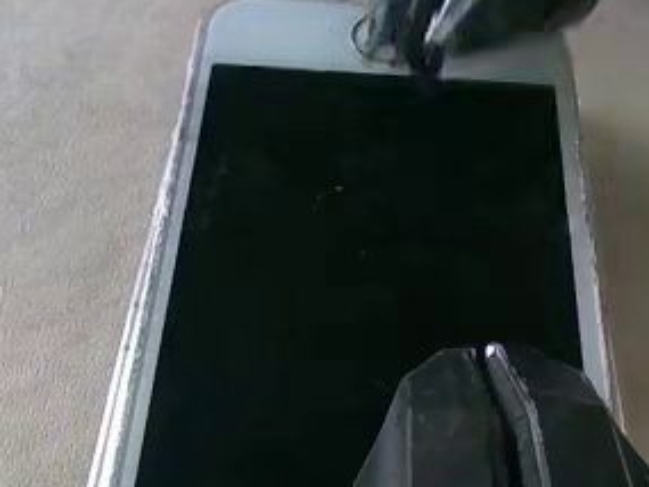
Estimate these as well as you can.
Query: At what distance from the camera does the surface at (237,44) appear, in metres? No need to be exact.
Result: 0.15 metres
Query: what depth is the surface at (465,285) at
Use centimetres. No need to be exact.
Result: 12 centimetres
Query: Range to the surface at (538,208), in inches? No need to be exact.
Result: 5 inches
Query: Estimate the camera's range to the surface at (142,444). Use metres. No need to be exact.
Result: 0.11 metres
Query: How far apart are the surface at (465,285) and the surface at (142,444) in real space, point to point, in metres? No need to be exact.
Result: 0.05 metres
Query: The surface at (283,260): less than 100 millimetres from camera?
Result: nope
